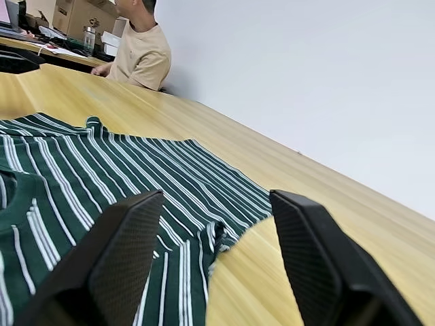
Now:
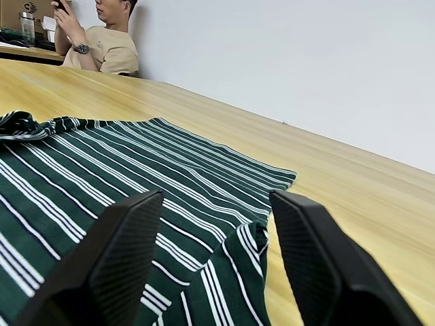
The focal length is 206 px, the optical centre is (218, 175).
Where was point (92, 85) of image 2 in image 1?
[136, 101]
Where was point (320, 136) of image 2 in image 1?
[331, 170]
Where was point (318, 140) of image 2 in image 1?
[326, 174]
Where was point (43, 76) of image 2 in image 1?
[99, 89]
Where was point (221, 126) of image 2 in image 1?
[236, 150]
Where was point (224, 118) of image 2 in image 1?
[242, 142]
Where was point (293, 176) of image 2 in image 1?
hidden
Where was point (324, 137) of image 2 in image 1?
[334, 172]
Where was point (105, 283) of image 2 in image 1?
on the gripper
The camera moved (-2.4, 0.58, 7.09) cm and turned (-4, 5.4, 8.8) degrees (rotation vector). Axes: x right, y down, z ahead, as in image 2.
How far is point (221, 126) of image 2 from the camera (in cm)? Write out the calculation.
Same point in image 1: (236, 150)
Lens distortion: small
Without the rotation = (236, 150) rotated by (4, -5.4, -8.8) degrees = (212, 134)
Parallax in x = 212 − 221 = -9 px, too small to triangulate
Depth ≈ 51.9 cm
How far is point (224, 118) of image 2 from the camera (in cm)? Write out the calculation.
Same point in image 1: (242, 142)
Lens distortion: small
Without the rotation = (242, 142) rotated by (4, -5.4, -8.8) degrees = (216, 125)
Parallax in x = 216 − 224 = -8 px, too small to triangulate
Depth ≈ 60.3 cm
